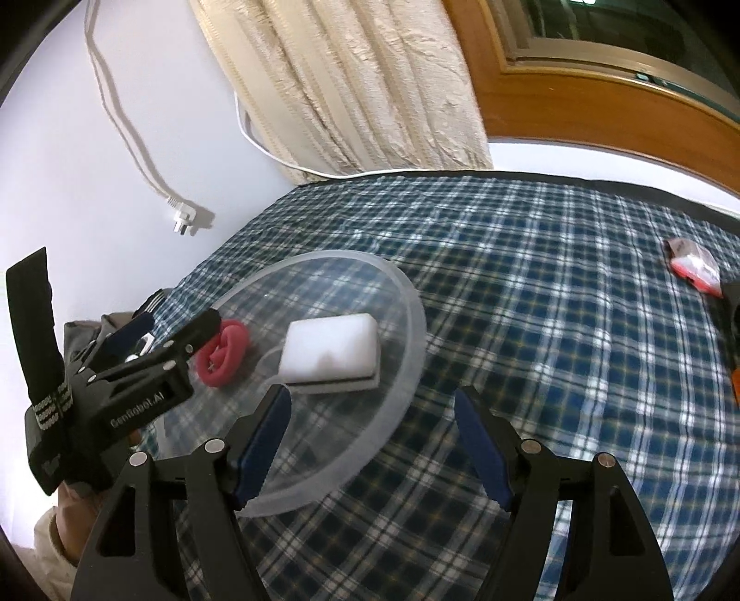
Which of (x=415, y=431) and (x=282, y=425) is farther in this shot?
(x=415, y=431)

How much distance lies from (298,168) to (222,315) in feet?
1.38

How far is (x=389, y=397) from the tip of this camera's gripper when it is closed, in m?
0.01

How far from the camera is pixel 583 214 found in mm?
235

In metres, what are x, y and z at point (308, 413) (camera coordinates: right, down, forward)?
(-0.041, 0.067, 0.178)

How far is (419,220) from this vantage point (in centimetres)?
31.5

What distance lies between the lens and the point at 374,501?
4.96 inches

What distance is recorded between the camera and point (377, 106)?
0.35m

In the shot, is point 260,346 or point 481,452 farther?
point 260,346

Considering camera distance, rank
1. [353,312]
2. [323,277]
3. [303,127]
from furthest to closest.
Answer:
1. [303,127]
2. [323,277]
3. [353,312]

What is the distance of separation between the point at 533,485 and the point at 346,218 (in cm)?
37.3

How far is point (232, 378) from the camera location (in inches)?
8.82

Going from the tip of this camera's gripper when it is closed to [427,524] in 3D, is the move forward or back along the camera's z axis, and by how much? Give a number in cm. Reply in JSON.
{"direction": "back", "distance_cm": 2.0}

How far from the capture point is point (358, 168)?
1.620ft

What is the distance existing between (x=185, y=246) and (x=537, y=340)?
1.845 feet

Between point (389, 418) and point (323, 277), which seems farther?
point (323, 277)

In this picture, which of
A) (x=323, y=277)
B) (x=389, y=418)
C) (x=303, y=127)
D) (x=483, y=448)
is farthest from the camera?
(x=303, y=127)

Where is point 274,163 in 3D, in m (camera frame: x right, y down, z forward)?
(-0.215, -0.333, 0.543)

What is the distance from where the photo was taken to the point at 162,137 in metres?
0.34

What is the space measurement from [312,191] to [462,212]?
347 millimetres

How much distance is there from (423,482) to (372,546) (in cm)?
4.4

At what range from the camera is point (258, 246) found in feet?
1.33

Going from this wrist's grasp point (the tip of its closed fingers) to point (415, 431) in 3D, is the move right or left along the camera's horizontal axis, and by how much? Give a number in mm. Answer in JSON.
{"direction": "right", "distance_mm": 24}

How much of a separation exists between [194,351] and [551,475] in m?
0.18

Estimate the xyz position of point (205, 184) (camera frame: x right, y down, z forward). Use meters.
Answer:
(-0.324, -0.252, 0.447)

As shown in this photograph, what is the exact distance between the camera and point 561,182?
0.30 meters

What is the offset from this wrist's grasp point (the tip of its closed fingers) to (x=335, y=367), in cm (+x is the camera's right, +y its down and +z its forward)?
(-2.2, -0.5, 3.4)
